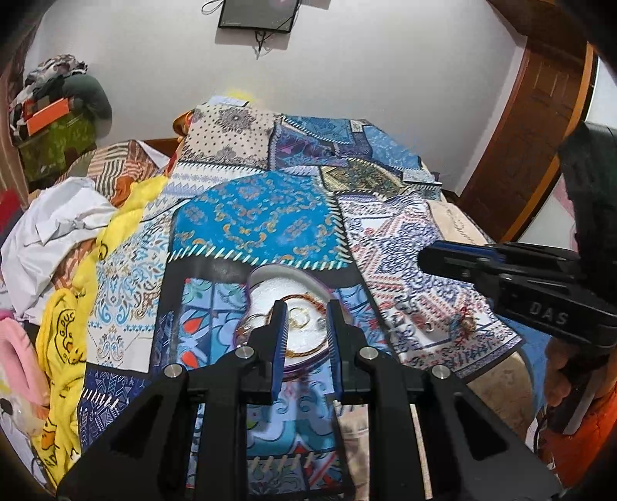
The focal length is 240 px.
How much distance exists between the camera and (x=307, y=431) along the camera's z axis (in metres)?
0.140

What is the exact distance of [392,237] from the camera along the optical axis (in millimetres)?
306

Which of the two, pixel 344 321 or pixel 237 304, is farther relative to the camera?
pixel 237 304

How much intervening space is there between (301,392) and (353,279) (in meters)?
0.145

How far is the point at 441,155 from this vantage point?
1718 mm

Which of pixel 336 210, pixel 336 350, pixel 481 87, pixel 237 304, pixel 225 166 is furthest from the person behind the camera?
pixel 481 87

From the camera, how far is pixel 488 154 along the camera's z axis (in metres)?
1.555

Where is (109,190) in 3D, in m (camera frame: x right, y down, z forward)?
(-0.682, -0.200, 0.574)

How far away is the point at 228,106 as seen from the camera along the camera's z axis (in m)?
0.529

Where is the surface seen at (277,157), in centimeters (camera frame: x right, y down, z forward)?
(-8.3, -23.8, 58.1)

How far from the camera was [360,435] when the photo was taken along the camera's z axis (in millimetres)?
131

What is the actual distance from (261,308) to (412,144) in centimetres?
186.3

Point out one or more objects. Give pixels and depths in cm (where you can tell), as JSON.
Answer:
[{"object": "patchwork bedspread", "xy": [262, 220], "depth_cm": 30.4}, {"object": "beaded bangle", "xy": [305, 298]}, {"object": "round jewelry box", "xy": [266, 276], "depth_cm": 22.2}, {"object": "gold ring", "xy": [299, 317]}]

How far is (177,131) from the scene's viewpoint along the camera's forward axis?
0.611 meters

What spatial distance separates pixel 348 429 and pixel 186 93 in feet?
5.183

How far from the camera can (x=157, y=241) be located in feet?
0.773

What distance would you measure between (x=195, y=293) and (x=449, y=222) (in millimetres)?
428

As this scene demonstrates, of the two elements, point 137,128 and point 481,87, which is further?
point 481,87
